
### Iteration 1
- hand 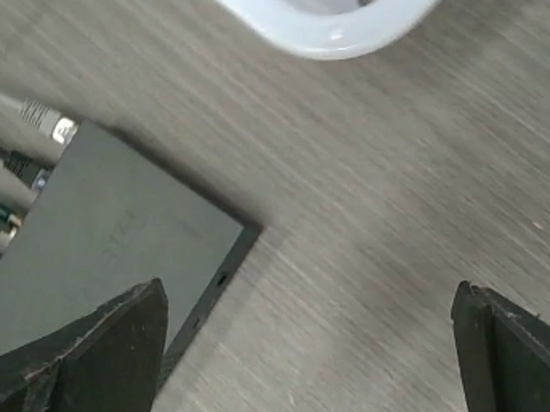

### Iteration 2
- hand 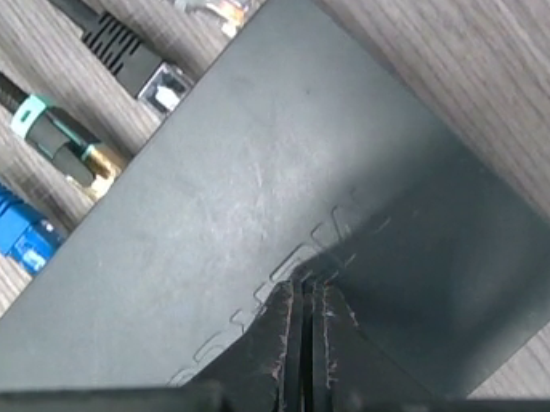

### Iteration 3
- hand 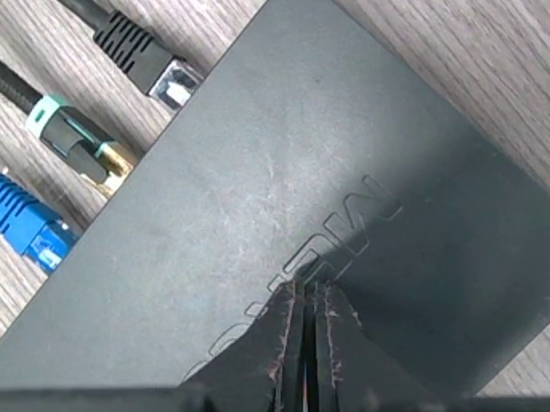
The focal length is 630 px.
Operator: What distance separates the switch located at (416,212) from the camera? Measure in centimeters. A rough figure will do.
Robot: around 14 cm
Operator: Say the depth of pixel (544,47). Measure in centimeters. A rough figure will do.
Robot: around 16 cm
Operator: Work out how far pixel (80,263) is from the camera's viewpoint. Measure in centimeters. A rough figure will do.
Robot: around 17 cm
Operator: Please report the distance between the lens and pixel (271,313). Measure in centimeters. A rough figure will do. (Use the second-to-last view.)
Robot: around 12 cm
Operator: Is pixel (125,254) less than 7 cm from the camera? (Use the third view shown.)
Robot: nope
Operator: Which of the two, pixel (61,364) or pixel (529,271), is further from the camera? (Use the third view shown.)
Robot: pixel (61,364)
